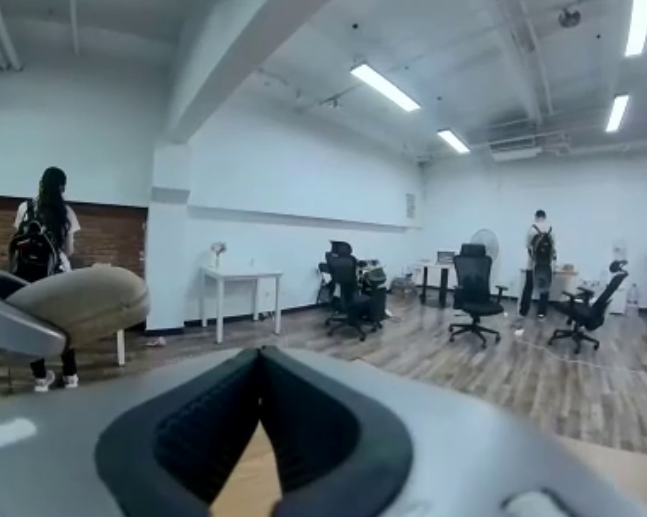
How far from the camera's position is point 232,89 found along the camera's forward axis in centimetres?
136.3

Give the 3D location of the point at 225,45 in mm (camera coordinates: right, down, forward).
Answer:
(-462, -1117, 995)

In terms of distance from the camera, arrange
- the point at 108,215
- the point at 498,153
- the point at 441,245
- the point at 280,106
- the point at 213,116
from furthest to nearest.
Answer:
the point at 441,245
the point at 498,153
the point at 280,106
the point at 213,116
the point at 108,215

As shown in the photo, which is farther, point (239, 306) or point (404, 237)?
point (404, 237)

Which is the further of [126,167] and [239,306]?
[239,306]

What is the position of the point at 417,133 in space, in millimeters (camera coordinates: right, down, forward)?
(1991, -2427, 4820)

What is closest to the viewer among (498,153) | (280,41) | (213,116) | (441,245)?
(280,41)

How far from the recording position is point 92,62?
1489 millimetres

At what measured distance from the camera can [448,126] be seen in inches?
178.93

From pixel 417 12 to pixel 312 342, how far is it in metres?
3.627

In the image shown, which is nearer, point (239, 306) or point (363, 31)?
point (363, 31)

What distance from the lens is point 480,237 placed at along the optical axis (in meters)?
5.100

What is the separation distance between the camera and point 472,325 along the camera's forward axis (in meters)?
3.161

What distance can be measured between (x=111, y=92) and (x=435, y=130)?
5.384m

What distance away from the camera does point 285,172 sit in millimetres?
3388

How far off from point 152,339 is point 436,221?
19.812ft

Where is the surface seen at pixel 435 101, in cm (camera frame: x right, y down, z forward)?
(191.3, -243.4, 367.0)

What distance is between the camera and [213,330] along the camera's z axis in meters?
2.816

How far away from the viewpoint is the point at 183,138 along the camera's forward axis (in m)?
2.080

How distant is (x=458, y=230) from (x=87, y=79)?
6914 millimetres

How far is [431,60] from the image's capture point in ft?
8.834

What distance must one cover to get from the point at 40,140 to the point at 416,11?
3.960 meters

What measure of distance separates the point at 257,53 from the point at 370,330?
10.522 feet
